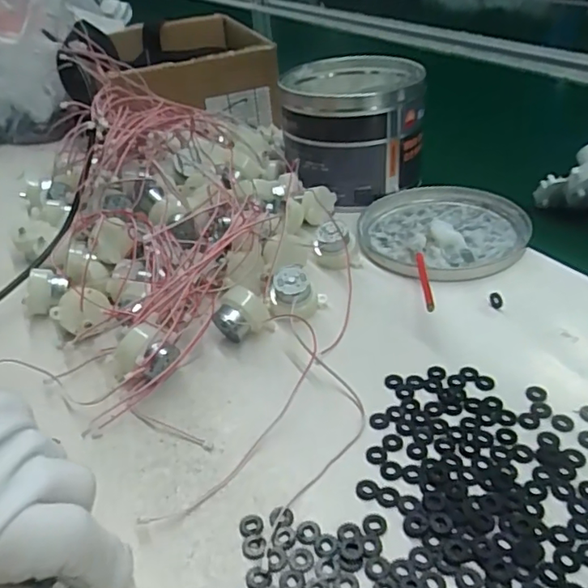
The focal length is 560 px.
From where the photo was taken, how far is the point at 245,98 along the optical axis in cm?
60.2

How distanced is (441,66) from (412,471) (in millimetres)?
894

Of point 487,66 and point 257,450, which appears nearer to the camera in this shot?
point 257,450

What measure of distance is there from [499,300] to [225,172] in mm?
237

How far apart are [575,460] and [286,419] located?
5.63 inches

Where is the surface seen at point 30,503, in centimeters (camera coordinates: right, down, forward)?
(-9.2, 7.3, 19.4)

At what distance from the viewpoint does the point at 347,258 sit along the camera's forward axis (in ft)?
1.360

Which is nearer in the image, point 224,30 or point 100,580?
point 100,580

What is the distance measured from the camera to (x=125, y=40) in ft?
2.346

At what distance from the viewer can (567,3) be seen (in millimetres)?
1335

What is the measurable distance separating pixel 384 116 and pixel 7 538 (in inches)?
15.06

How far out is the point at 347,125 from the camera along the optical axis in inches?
17.86

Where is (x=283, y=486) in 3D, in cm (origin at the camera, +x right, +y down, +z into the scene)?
(-0.5, 9.2, 26.7)

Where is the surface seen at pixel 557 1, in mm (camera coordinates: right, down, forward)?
(641, -712, 1355)

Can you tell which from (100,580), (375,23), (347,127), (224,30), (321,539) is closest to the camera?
(100,580)

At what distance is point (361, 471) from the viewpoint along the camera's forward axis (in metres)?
0.271

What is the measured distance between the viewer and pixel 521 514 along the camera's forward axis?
0.801 ft

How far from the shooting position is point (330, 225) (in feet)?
1.347

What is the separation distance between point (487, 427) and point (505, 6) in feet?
5.001

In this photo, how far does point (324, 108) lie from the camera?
452mm

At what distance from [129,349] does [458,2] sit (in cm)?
162.3

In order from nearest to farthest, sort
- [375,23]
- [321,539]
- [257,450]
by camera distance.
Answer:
[321,539] → [257,450] → [375,23]
